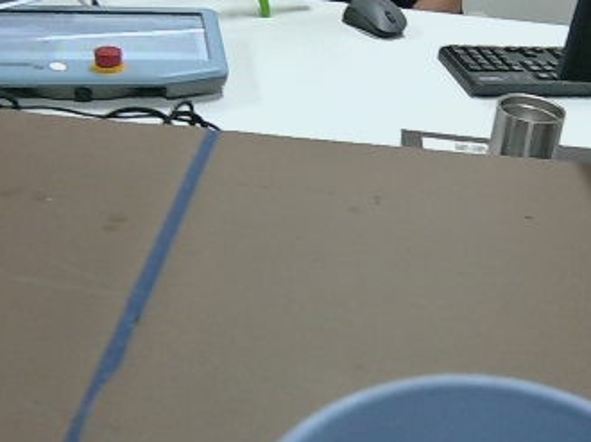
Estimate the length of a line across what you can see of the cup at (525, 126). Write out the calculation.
Actual size ≈ 5.1 cm
Edges: (495, 121), (558, 133)
Size in the image = √((558 − 495)² + (133 − 121)²) = 64 px
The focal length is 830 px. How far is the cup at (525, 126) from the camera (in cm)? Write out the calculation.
Distance from the camera = focal length × actual size ÷ size in the image = 830 × 5.1 ÷ 64 = 66.1 cm
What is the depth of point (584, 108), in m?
1.008
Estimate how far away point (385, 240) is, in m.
0.507
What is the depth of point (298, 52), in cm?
105.6
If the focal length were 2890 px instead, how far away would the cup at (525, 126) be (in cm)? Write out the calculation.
Distance from the camera = focal length × actual size ÷ size in the image = 2890 × 5.1 ÷ 64 = 230.3 cm
